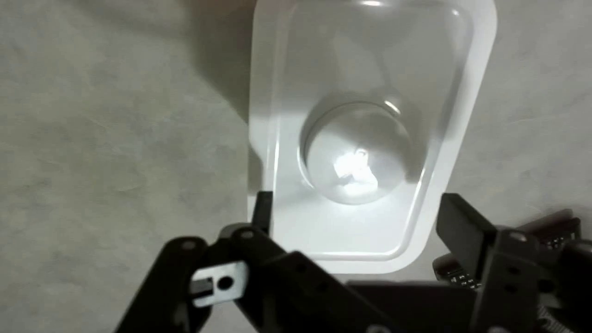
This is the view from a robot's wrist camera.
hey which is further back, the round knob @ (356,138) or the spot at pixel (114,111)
the spot at pixel (114,111)
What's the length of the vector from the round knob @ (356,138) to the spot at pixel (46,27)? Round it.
roughly 0.28 m
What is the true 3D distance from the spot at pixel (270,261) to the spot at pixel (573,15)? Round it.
roughly 0.36 m
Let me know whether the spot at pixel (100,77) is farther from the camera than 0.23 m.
yes
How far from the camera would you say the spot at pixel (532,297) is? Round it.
roughly 0.08 m
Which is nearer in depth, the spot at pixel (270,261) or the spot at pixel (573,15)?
the spot at pixel (270,261)
